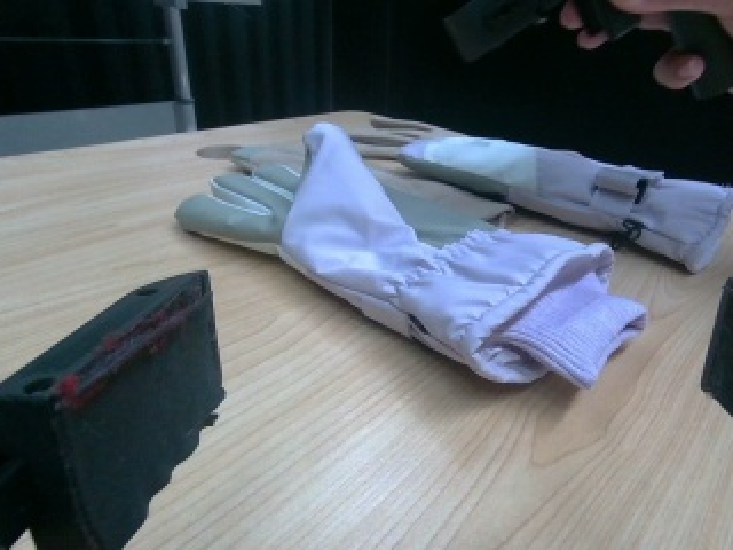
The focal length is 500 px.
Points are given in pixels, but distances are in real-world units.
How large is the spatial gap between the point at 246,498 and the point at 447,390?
0.082 meters

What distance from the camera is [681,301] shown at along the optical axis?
25.8 cm

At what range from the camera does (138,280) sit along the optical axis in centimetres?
26.5

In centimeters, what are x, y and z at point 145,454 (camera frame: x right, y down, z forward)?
(-3.2, 2.6, 7.5)

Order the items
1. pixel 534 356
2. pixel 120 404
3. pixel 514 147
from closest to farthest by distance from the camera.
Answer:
pixel 120 404 → pixel 534 356 → pixel 514 147

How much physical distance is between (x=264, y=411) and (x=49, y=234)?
20.7 centimetres

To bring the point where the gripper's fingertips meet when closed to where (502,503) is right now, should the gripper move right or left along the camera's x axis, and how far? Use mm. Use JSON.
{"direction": "right", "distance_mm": 22}

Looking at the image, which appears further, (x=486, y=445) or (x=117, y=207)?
(x=117, y=207)

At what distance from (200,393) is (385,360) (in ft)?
0.417

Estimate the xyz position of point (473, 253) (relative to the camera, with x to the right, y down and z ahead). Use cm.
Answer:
(4.8, -1.0, 21.8)

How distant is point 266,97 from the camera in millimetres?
1761

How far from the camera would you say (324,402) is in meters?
0.189

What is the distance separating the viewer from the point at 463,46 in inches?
9.64

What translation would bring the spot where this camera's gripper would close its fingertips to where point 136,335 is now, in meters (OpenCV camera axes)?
(-0.054, 0.001, -0.037)

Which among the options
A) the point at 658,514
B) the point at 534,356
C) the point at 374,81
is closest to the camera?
the point at 658,514

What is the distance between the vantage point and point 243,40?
1.631 meters

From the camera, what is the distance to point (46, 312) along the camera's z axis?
23.8 centimetres

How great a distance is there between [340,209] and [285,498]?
14.4 cm

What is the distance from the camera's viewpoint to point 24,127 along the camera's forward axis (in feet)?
4.621

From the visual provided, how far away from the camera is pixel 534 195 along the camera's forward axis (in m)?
0.344

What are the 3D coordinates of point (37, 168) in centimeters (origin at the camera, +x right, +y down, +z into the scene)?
(-25.7, -8.4, 41.6)

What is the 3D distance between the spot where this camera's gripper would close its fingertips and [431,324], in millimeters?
81

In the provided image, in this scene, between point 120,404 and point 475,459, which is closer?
point 120,404

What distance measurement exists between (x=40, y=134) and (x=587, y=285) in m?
1.628

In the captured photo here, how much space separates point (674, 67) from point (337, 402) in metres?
0.232

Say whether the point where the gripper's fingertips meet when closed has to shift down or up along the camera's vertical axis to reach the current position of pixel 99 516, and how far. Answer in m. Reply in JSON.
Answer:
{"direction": "down", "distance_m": 0.023}

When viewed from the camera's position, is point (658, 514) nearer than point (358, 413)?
Yes
